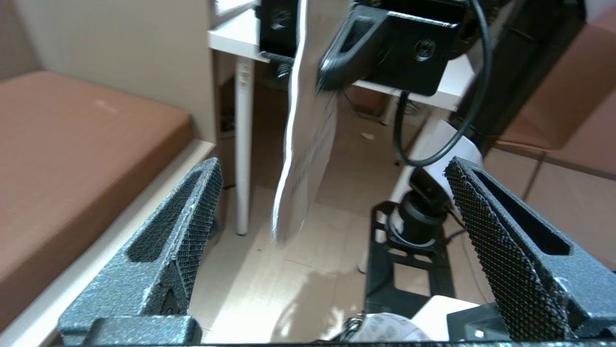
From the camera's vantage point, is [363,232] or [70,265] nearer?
[70,265]

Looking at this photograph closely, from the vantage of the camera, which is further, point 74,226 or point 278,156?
point 278,156

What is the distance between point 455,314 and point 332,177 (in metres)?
1.307

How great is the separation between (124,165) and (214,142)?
26.3 centimetres

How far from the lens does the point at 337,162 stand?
163.0 cm

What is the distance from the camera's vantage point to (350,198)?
1.453 meters

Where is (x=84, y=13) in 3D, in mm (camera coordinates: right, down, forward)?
(-495, -364, 698)

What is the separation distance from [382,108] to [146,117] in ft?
5.048

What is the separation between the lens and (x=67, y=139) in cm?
67.7

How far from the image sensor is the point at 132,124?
2.460 feet

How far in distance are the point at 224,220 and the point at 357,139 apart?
96.1cm

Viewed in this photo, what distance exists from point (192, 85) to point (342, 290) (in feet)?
2.696

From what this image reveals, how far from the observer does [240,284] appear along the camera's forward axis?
103.4 centimetres

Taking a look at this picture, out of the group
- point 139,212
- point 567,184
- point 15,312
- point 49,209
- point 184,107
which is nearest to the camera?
point 15,312

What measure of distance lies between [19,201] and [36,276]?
14.4 cm

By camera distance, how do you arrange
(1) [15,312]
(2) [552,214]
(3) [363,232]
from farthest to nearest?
(2) [552,214] → (3) [363,232] → (1) [15,312]

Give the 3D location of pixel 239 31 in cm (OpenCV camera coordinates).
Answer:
(-14.8, -32.4, 69.7)

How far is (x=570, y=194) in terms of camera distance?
67.07 inches

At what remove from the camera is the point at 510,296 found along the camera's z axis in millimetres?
85

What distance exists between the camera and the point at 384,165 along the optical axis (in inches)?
67.10

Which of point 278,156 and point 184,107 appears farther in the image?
point 278,156

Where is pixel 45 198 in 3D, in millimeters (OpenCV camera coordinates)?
(-464, 39, 557)

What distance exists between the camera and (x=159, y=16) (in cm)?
66.6
